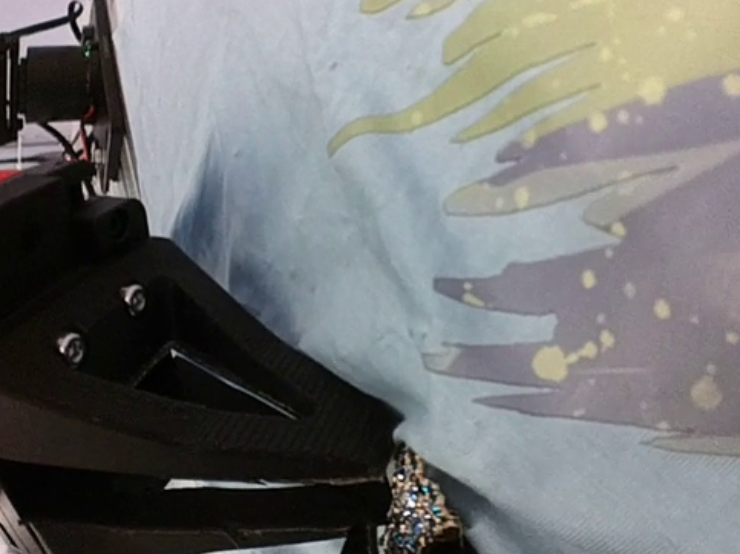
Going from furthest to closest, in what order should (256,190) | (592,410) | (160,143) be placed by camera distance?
(160,143)
(256,190)
(592,410)

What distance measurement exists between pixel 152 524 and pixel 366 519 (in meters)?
0.045

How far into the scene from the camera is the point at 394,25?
3.36 inches

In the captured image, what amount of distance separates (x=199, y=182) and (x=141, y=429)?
113mm

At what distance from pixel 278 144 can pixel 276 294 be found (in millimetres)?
38

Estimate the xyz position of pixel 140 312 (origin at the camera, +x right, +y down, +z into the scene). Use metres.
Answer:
(-0.050, 0.008, 0.108)

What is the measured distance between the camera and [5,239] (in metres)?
0.096

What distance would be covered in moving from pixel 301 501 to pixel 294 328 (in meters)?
0.043

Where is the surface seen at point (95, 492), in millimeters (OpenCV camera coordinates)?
(-62, 48, 101)

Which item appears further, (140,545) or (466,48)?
(140,545)

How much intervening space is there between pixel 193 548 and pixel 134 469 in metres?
0.030

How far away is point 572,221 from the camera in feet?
0.207

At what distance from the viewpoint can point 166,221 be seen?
21.6 centimetres

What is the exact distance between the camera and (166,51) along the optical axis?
0.204 metres

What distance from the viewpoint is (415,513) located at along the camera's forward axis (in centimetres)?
8.6

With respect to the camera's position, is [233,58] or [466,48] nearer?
[466,48]

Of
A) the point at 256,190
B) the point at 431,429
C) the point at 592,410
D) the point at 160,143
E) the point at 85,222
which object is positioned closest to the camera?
the point at 592,410

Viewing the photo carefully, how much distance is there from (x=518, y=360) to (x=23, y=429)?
0.276ft

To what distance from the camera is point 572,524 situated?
6.6 cm

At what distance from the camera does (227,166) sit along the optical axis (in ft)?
0.504

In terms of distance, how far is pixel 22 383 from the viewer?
0.250 feet

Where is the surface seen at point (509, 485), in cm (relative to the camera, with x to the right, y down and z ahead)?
(2.1, 3.2, 7.5)
